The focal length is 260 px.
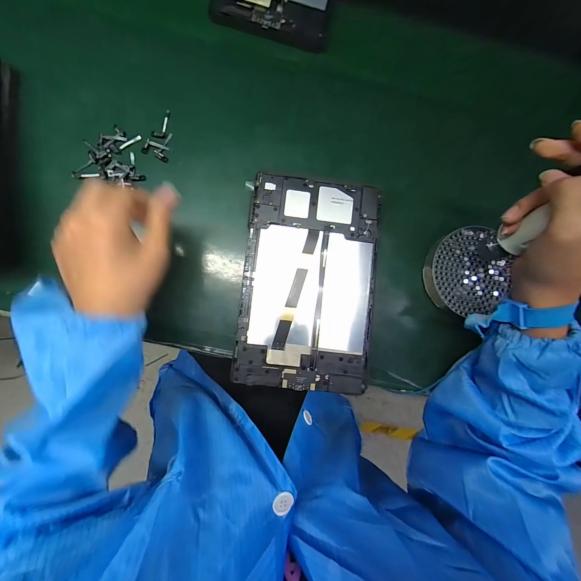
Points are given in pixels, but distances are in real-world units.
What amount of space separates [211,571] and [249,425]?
141 mm

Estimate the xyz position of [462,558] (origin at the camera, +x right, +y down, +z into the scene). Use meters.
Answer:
(0.150, 0.234, 0.229)

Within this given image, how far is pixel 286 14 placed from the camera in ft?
1.118

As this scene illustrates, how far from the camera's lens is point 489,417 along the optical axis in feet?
0.846

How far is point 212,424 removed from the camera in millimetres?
303

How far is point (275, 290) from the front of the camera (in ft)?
0.977

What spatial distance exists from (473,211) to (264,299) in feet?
0.887

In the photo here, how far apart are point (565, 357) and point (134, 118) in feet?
1.703

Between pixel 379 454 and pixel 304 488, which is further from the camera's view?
pixel 379 454

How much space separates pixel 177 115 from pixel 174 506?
411mm

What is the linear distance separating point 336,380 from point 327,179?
0.234 meters

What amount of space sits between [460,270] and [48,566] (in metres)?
0.472

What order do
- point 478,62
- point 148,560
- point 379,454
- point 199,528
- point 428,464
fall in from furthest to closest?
point 379,454, point 478,62, point 428,464, point 199,528, point 148,560

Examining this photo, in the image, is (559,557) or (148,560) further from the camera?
(559,557)

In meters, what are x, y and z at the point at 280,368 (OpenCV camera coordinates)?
(-0.012, 0.087, 0.292)

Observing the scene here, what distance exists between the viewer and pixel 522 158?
33.7 cm

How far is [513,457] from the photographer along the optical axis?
26.2 cm

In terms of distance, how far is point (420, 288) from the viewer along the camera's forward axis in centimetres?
33.7

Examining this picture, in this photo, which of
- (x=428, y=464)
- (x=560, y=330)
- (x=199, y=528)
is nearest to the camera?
(x=199, y=528)

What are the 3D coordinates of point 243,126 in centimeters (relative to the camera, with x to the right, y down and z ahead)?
(-6.0, -20.7, 33.2)

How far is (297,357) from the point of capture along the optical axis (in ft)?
0.965

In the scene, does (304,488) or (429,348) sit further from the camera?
(429,348)

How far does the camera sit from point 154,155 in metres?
0.322
